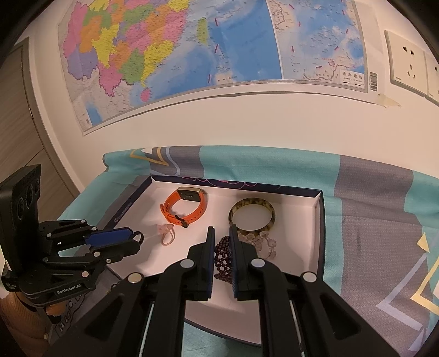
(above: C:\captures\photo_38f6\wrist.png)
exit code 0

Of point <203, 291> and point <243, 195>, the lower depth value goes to point <203, 291>.
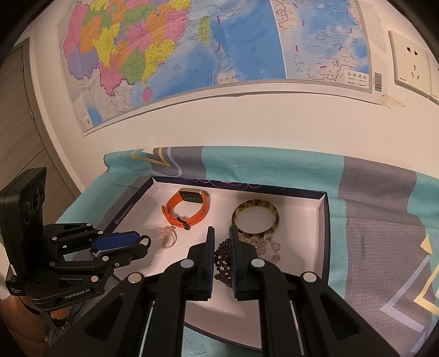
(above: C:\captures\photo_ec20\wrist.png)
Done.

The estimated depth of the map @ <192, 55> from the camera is 20.9 cm.
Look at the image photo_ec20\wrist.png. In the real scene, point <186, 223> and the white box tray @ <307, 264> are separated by 16.0 cm, point to point.
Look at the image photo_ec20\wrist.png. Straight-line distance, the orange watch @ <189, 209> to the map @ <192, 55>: 25.6 cm.
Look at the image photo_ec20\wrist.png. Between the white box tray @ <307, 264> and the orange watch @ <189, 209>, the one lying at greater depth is the orange watch.
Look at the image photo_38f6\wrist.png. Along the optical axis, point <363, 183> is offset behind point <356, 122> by 2.7 cm.
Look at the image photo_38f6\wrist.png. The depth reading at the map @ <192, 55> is 21.1 cm.
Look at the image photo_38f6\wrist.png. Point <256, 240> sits 18.3 cm from the camera.
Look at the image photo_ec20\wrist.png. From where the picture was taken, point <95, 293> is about 8.8 cm away.
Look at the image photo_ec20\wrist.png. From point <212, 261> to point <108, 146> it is 60.4 cm.
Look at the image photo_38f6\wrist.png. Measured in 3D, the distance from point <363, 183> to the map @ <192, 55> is 35.7 cm.
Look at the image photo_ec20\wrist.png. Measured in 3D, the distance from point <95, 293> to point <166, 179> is 23.2 cm.
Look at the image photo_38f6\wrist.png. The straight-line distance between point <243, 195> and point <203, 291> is 18.7 cm.
